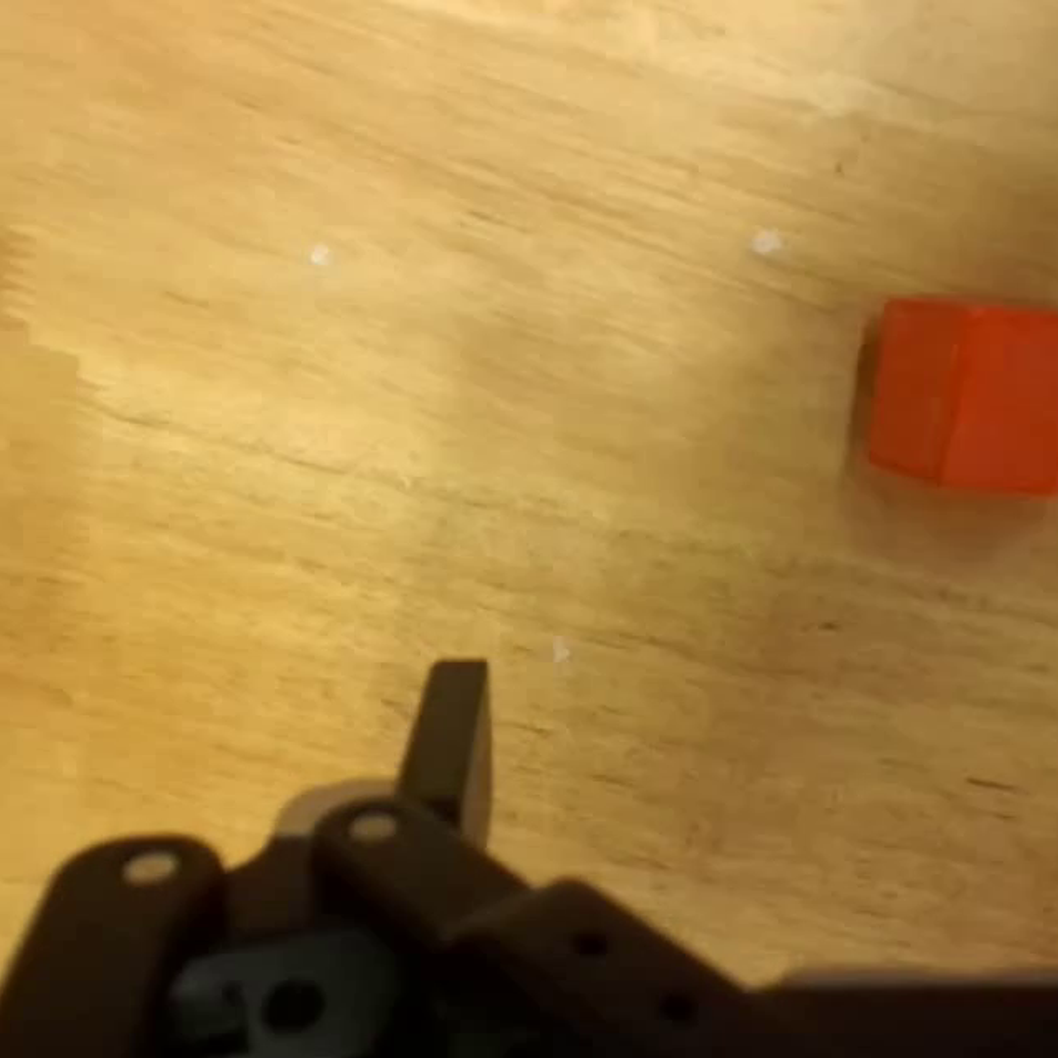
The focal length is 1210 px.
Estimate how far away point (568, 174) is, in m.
0.222
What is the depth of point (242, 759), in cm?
26.2
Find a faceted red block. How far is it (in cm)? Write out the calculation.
Pixel: (997, 398)
Edges: (977, 494), (995, 303)
Apparent size = sqrt((995 - 977)^2 + (494 - 303)^2) = 192 px
Physical size: about 3.0 cm
Depth = focal length * physical size / apparent size = 1210 * 3.0 / 192 = 18.9 cm
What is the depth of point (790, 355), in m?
0.227
